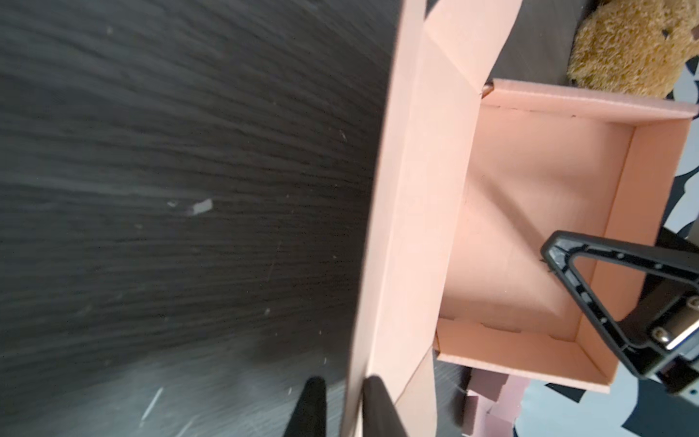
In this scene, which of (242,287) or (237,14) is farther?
(242,287)

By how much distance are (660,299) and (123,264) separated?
0.236 m

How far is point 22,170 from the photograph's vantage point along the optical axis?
0.211 ft

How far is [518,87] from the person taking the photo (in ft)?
0.587

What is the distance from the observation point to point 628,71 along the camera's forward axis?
1.207 feet

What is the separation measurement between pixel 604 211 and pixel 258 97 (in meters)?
0.225

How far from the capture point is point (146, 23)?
74 mm

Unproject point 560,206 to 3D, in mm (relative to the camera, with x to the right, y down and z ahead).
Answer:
(137, -7, 214)

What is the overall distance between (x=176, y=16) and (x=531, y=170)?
208mm

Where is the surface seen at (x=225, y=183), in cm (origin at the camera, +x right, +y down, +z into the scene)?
(-3.8, -1.0, 9.8)

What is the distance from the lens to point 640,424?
59.3 cm

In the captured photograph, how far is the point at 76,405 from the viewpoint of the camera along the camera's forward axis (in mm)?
82

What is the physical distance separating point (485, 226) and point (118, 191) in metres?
0.208

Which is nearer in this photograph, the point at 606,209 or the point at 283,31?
the point at 283,31

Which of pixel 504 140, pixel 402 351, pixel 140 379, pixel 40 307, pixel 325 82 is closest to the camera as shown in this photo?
pixel 40 307

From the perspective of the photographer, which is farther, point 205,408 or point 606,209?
point 606,209

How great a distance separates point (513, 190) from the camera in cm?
21.5

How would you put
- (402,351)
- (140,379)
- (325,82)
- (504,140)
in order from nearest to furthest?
(140,379) → (325,82) → (402,351) → (504,140)

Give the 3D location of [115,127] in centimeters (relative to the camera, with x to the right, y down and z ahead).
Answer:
(-5.5, -2.0, 7.4)

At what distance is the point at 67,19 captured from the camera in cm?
6.4

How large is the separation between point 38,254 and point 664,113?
264 millimetres

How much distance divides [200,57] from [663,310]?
9.10 inches

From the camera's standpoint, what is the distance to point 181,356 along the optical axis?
0.100 meters
